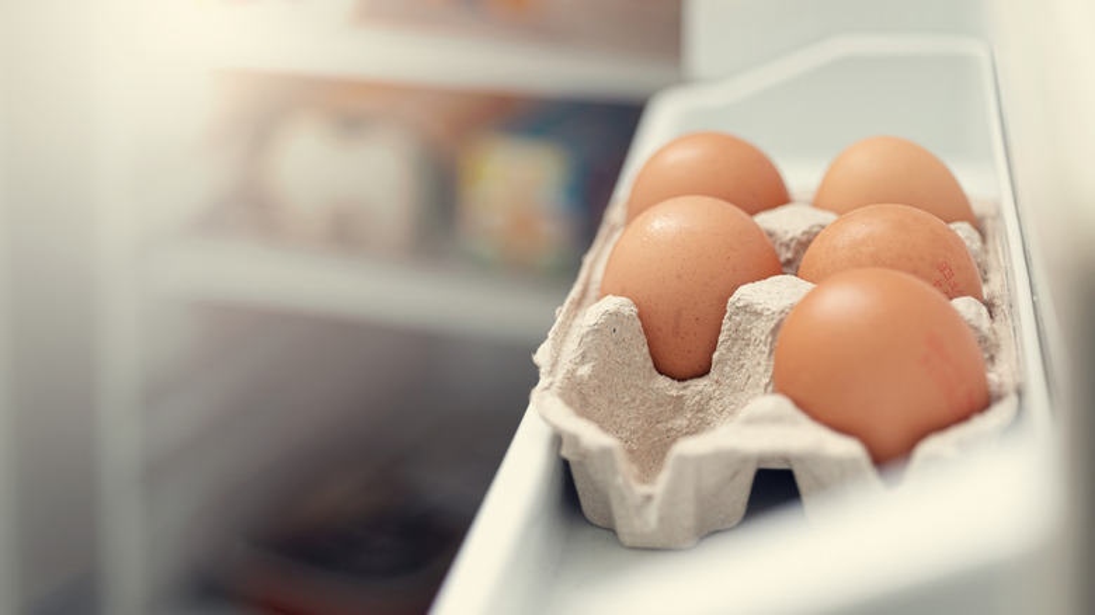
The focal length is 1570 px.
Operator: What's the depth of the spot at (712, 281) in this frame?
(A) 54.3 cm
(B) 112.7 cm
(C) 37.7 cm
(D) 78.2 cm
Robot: C
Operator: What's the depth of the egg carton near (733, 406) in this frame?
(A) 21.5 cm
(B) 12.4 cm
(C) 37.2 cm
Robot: C
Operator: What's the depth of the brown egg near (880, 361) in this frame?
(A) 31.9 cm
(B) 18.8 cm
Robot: A
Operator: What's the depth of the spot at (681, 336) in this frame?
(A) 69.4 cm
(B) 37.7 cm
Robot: B
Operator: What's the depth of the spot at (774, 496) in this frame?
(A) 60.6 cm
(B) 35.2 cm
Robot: B
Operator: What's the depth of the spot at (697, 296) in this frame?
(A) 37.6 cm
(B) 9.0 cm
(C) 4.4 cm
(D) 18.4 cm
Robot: A
